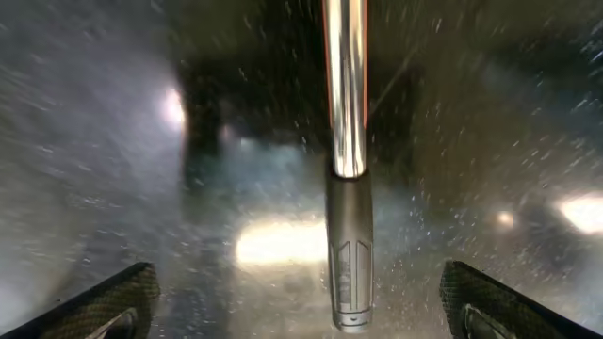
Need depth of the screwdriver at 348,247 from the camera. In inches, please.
About 4.2 in.
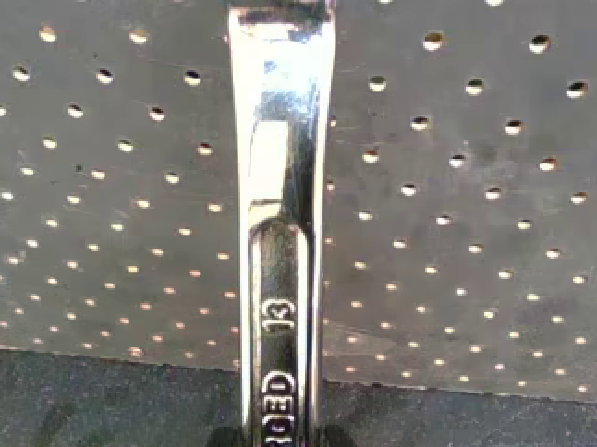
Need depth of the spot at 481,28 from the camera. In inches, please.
About 5.9 in.
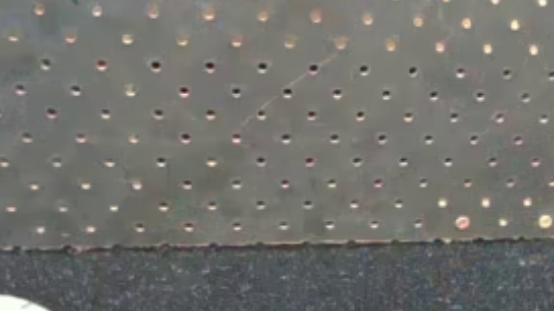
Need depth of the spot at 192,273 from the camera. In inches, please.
About 14.0 in.
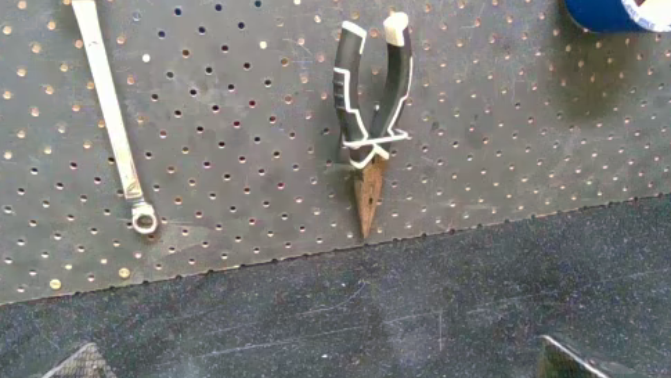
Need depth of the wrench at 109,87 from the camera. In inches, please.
About 11.1 in.
